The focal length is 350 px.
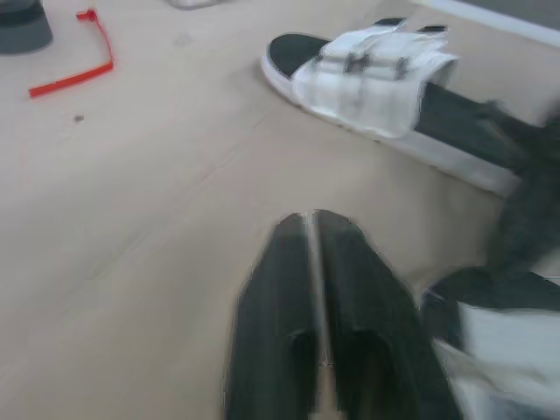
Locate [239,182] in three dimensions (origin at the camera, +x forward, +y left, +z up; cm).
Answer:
(24.5, 3.0, 1.9)

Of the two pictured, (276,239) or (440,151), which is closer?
(276,239)

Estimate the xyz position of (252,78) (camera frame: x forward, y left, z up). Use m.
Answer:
(0.344, 0.029, 0.131)

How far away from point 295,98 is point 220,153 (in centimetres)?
9.0

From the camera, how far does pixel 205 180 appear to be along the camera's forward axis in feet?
0.794

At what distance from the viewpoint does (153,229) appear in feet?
0.700

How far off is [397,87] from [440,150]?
0.198 feet

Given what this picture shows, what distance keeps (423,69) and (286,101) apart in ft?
0.398

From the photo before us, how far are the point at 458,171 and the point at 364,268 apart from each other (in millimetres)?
237

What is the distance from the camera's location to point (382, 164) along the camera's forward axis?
0.280m

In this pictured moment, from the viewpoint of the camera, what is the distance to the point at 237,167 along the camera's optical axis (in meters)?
0.255

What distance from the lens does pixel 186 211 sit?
223 mm

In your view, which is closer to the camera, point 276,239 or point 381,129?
point 276,239

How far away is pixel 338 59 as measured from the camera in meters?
0.277

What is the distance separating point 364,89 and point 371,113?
0.77 inches

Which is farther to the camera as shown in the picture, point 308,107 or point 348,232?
point 308,107

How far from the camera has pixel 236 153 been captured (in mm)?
267

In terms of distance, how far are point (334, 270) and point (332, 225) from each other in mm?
16

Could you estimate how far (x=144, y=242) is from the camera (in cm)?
20.7

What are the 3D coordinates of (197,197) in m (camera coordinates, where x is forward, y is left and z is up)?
(0.232, 0.056, 0.008)

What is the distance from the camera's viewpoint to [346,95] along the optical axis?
28.5cm
